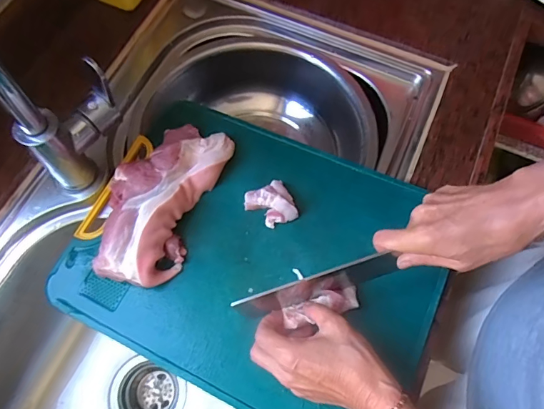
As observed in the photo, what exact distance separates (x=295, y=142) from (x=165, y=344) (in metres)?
0.276

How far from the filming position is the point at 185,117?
52.9 cm

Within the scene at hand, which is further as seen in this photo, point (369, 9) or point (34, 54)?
point (369, 9)

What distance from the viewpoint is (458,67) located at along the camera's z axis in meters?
0.548

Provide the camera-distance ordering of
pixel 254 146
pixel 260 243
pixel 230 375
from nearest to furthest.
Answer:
pixel 230 375
pixel 260 243
pixel 254 146

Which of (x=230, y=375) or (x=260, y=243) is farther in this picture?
(x=260, y=243)

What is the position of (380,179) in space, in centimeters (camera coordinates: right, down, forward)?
(12.8, -3.0, 48.6)

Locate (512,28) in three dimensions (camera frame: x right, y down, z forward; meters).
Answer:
(0.339, -0.248, 0.577)

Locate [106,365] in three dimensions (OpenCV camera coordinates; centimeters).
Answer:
(-25.2, 24.5, 62.4)

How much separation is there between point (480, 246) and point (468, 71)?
33.3 cm

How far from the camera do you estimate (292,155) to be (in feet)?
1.658

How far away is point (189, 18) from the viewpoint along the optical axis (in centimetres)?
60.5

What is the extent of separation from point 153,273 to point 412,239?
264mm

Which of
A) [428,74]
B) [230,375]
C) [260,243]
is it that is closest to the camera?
[230,375]

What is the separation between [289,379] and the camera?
347mm

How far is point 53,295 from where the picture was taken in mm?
448

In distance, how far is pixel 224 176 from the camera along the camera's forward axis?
49.8 cm

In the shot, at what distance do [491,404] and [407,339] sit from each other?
0.285 ft

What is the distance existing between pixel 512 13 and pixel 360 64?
0.230 metres

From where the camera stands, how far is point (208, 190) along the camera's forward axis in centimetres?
49.0

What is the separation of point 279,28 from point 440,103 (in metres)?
0.254

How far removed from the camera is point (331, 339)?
0.347 meters
